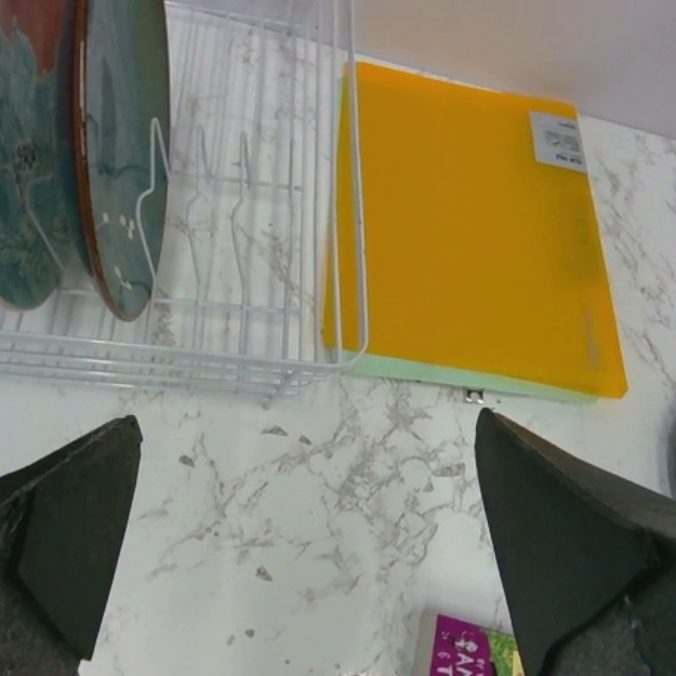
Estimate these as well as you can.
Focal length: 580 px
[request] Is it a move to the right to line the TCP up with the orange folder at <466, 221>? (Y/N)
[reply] Y.
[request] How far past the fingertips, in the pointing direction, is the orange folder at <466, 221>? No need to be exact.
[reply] 12 inches.
